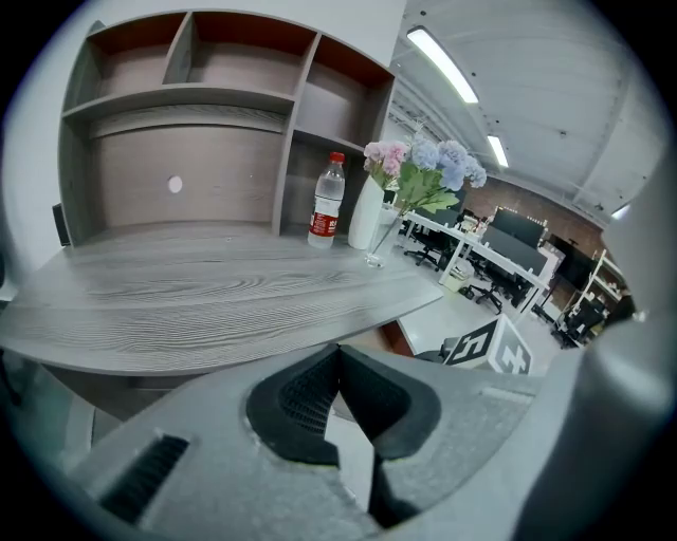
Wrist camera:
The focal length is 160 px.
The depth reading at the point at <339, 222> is 57.5 cm.
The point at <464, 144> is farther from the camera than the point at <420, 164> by 254.1 cm.
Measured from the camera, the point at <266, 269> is 26.7 cm away.
